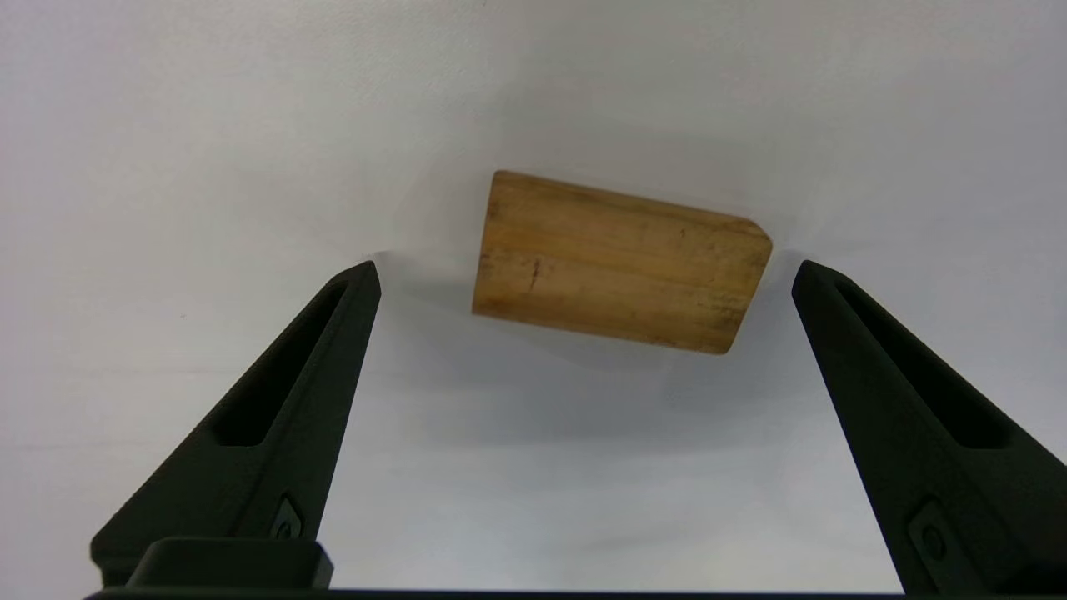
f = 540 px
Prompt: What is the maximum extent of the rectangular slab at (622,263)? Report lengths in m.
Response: 0.065

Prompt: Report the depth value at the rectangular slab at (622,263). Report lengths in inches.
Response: 4.9

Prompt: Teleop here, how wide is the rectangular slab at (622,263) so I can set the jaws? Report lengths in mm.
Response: 34

